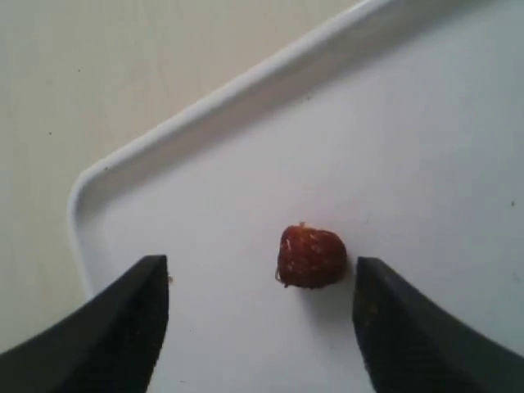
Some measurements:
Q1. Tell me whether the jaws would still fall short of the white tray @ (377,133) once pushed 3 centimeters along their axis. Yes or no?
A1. Yes.

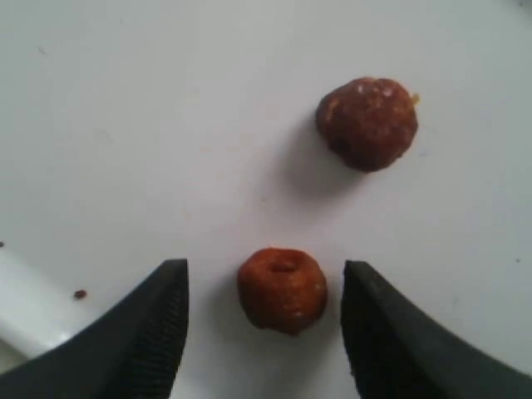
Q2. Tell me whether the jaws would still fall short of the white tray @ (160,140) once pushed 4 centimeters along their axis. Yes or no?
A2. No.

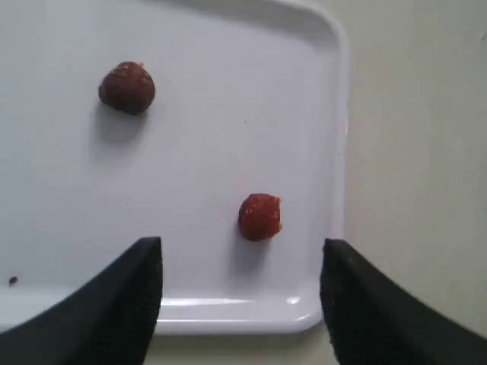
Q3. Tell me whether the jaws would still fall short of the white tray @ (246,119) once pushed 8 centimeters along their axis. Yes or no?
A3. Yes.

